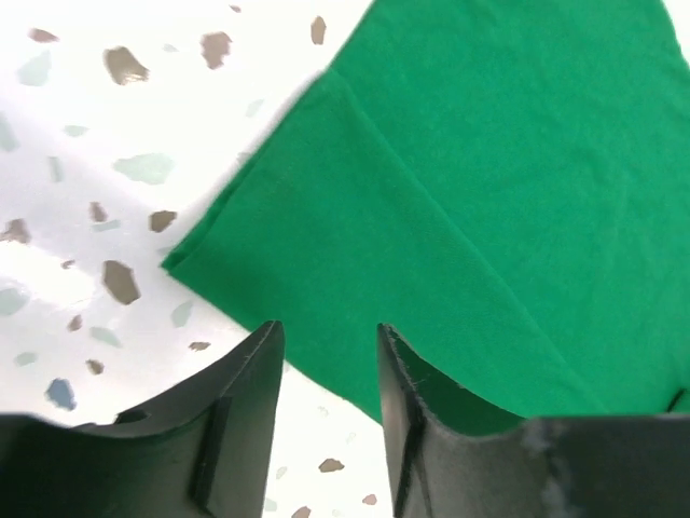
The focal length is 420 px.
estimated 3D distance, the spot at pixel (445, 181) to the spot at pixel (5, 147): 21 centimeters
viewer distance to the spot at pixel (5, 147): 17 centimeters
the spot at pixel (422, 450) depth from viewpoint: 6 centimeters
straight-line distance the spot at pixel (668, 193) to the spot at pixel (373, 22): 26 centimeters
the spot at pixel (445, 181) depth (from camera): 24 centimeters
